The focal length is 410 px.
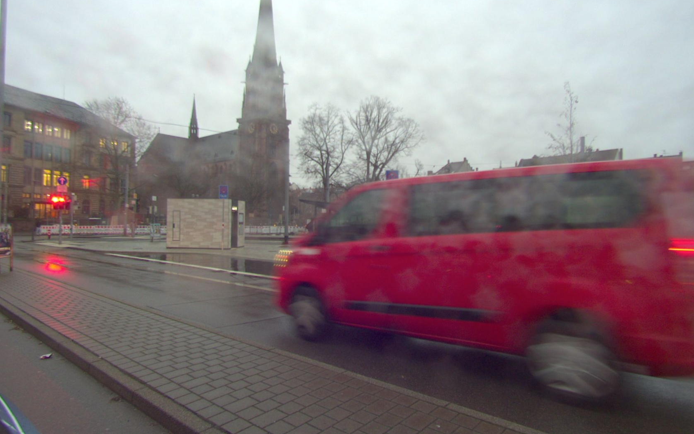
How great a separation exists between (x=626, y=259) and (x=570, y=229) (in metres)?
0.43

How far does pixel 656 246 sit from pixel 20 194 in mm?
85469

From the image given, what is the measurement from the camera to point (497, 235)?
12.4 ft

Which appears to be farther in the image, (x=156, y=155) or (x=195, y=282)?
(x=156, y=155)

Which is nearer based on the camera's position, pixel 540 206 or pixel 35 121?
pixel 540 206

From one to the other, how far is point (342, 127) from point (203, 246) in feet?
154

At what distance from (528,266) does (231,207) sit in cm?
1773

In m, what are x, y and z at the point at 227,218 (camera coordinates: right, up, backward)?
(-6.70, -0.10, -23.10)

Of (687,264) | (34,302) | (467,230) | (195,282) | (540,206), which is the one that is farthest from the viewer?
(195,282)

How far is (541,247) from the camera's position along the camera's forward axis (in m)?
3.56

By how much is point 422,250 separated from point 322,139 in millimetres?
66774

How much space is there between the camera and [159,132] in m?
67.2

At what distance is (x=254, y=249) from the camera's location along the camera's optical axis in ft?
82.8

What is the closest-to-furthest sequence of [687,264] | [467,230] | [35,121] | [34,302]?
[687,264] < [467,230] < [34,302] < [35,121]

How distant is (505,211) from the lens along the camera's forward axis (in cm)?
372

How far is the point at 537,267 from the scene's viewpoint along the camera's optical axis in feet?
11.5

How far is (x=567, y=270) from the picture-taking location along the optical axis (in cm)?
341

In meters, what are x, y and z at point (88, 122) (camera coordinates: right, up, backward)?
(-41.22, 14.61, -64.70)

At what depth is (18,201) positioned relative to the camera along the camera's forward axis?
219 feet

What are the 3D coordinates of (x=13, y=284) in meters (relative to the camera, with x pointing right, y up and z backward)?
(-7.29, -1.42, -8.93)

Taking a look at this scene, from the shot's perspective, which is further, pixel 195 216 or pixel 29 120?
pixel 29 120

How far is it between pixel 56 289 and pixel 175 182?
247 feet

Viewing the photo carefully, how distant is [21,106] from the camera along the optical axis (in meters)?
69.2
